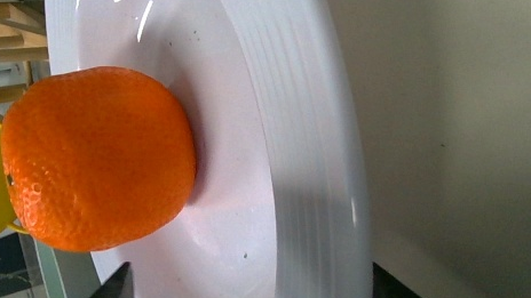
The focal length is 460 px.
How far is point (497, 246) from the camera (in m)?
0.076
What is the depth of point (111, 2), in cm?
18.1
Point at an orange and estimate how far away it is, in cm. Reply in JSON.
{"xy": [100, 159], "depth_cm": 14.1}
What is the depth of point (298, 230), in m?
0.083
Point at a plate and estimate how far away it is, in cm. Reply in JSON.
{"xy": [293, 121], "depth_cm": 7.6}
